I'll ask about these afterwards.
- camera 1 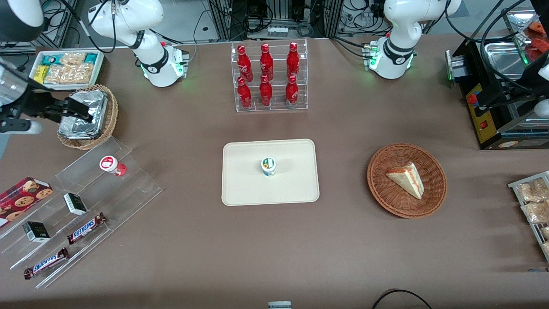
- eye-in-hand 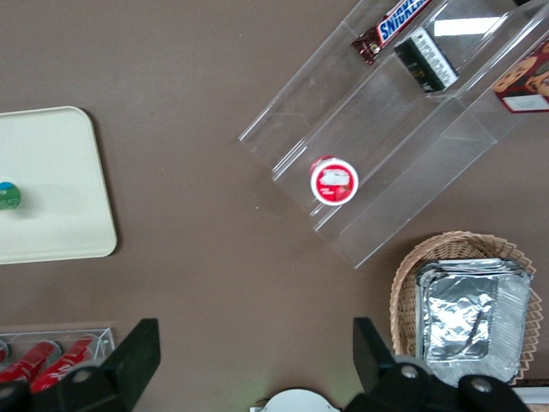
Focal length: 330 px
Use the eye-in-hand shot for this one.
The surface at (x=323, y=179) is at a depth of 0.387 m.
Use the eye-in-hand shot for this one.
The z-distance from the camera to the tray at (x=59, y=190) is 0.584 m.
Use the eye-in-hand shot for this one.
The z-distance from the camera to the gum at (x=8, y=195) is 0.564 m.
